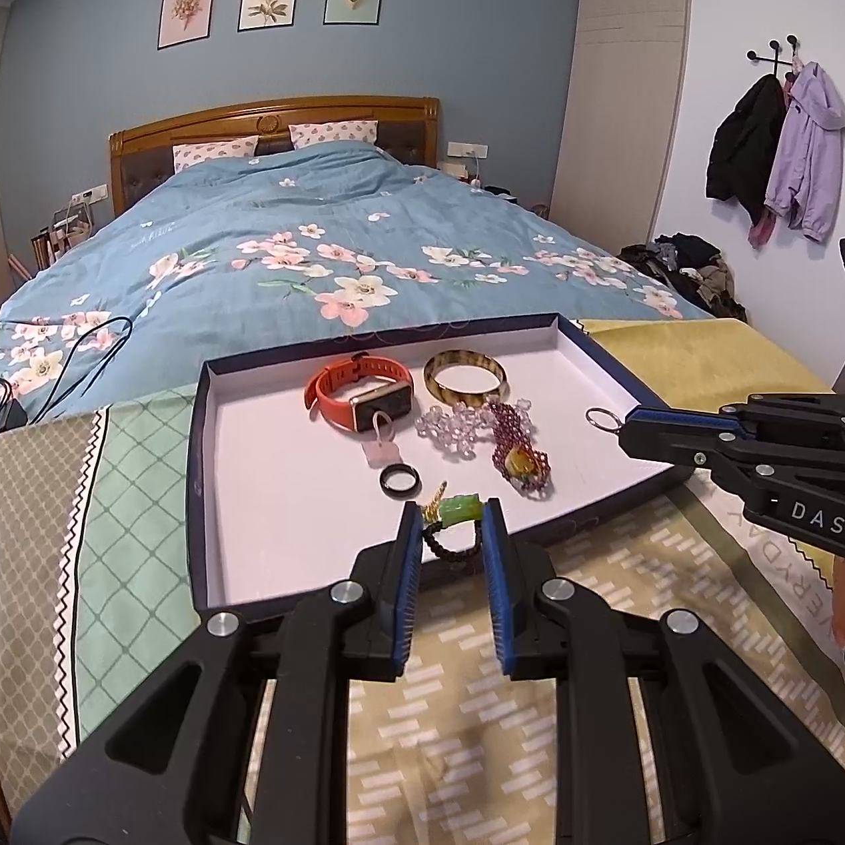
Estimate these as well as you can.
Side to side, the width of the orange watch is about 7 centimetres.
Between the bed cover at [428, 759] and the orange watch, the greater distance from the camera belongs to the orange watch.
